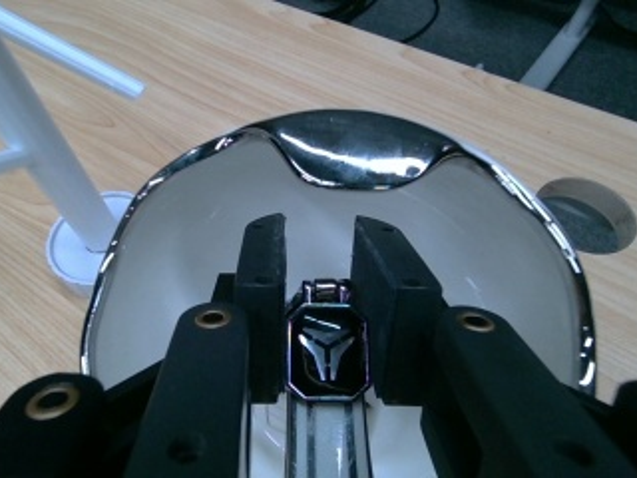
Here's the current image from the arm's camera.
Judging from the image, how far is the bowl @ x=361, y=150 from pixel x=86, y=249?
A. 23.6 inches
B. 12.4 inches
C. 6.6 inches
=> C
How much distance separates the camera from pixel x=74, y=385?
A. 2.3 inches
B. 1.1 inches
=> A
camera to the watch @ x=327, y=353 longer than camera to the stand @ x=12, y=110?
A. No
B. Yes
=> A
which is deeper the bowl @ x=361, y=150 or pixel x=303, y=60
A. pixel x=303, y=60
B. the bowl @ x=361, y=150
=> A
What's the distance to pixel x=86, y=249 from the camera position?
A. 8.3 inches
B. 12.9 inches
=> A
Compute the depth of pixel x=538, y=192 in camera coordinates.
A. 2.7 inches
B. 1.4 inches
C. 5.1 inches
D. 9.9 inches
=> D
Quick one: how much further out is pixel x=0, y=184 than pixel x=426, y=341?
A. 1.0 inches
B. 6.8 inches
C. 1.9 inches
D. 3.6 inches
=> B
